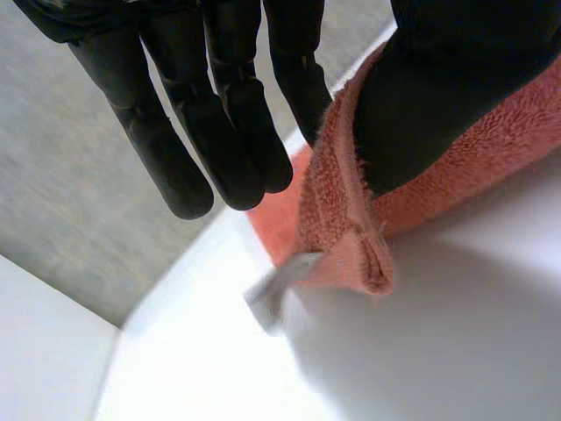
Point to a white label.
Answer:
(272, 294)

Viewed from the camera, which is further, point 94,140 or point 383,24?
point 383,24

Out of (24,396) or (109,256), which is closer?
(24,396)

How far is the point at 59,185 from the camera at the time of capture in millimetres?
519

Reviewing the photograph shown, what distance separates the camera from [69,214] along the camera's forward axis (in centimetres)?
53.1

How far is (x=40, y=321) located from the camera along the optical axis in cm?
45.2

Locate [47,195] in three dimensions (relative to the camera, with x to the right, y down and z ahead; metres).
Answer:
(-0.354, -0.028, 0.517)

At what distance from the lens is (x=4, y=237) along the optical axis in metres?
0.51

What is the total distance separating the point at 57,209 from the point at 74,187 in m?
0.04

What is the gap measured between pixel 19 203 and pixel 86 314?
0.639 ft

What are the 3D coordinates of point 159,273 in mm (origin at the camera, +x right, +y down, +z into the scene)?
(-208, 102, 583)

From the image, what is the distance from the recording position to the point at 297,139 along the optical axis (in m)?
0.56

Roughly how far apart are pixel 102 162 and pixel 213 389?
1.407 feet

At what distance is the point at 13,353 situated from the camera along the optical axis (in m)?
0.38

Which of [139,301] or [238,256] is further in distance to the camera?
[139,301]

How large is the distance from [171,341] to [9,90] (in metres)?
0.43

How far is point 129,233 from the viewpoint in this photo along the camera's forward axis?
561 mm

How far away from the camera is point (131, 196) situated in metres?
0.55
